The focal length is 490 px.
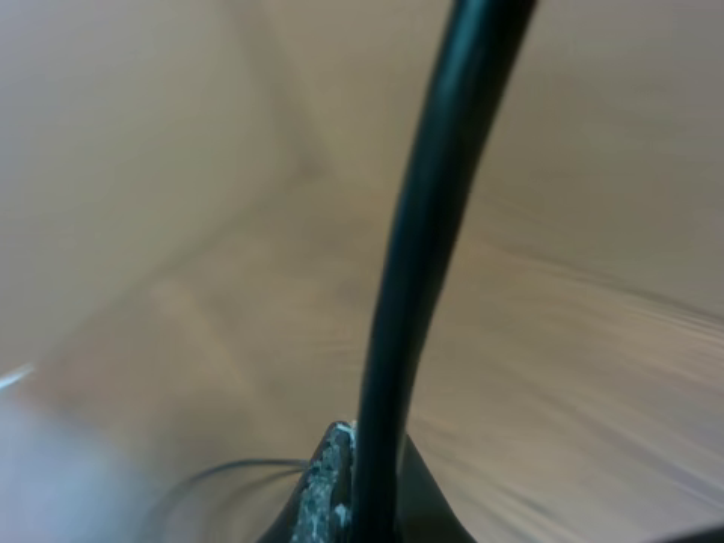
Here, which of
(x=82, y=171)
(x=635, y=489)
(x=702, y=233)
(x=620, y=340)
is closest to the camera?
(x=635, y=489)

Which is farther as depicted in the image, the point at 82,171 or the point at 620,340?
the point at 82,171

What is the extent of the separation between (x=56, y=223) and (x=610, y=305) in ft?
2.953

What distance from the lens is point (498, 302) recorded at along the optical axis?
0.602m

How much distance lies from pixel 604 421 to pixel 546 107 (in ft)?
1.013

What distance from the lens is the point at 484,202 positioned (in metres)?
0.669

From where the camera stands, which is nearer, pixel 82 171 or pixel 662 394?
pixel 662 394

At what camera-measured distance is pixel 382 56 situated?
2.178 feet

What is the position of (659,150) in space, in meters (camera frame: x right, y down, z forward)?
(0.260, -0.106, 0.415)

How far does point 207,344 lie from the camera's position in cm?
76.7

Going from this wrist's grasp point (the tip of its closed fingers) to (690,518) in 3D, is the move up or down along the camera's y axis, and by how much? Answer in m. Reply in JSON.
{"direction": "down", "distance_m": 0.151}

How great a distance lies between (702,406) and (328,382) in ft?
1.279

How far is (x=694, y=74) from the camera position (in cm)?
35.5

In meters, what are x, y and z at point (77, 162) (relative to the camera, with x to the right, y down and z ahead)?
(-0.498, -0.192, 0.870)

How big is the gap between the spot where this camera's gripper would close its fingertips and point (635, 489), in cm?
39.0

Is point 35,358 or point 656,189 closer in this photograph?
point 656,189

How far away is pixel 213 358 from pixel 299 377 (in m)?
0.175

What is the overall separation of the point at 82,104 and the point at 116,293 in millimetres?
356

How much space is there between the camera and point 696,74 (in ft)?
1.161

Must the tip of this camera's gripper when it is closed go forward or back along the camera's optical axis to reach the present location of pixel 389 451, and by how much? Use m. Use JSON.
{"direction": "back", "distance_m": 0.019}

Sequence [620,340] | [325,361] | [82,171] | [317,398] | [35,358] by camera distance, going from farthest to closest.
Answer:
1. [35,358]
2. [82,171]
3. [325,361]
4. [317,398]
5. [620,340]

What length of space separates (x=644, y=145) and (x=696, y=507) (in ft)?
0.979

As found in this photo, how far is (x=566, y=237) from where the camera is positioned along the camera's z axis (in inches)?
22.60

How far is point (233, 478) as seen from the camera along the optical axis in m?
0.549

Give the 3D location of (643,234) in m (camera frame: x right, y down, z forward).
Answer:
(0.285, -0.037, 0.482)

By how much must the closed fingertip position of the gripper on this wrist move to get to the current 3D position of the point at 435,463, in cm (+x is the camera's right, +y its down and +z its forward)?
(6.8, 15.1, 37.5)

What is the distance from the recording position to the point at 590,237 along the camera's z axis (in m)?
0.542
